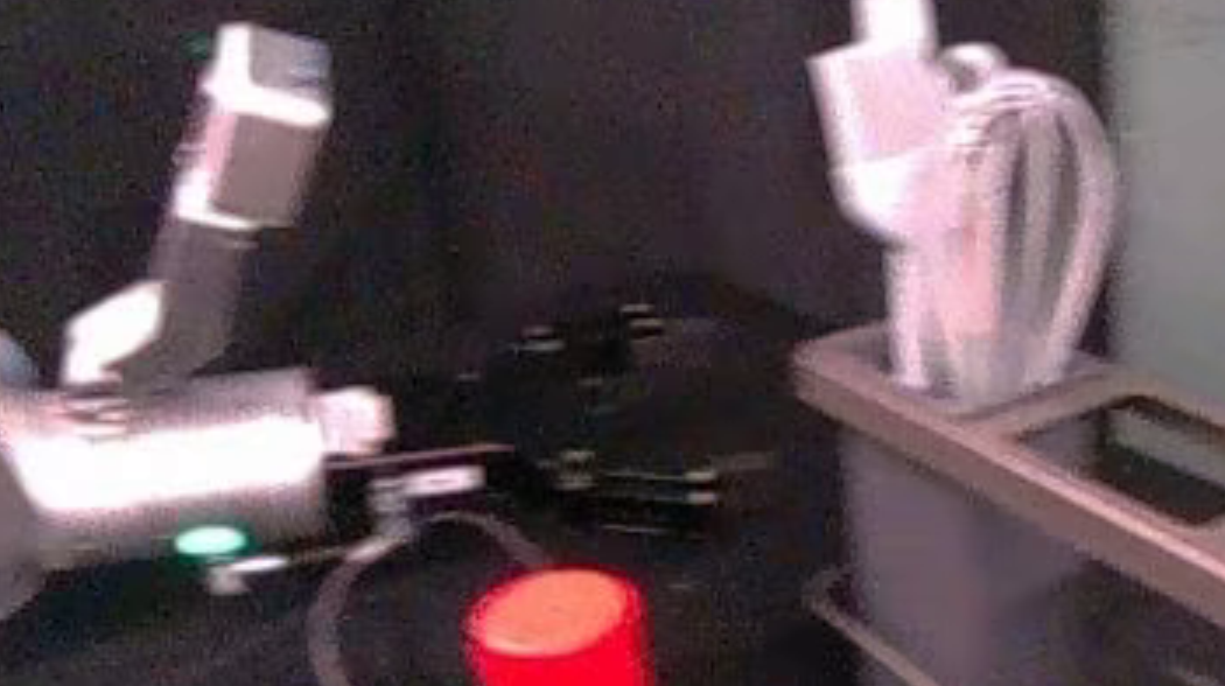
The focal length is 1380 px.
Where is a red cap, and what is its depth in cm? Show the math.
Position in the image: (554, 638)
Edge pixels: (473, 671), (644, 652)
Apparent span = sqrt((644 - 473)**2 + (671 - 652)**2) = 172 px
Real span ~ 3.1 cm
Distance from the camera = focal length * real span / apparent span = 1380 * 3.1 / 172 = 24.9 cm
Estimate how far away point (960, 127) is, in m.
0.351
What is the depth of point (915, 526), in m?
0.383
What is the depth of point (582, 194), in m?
0.943
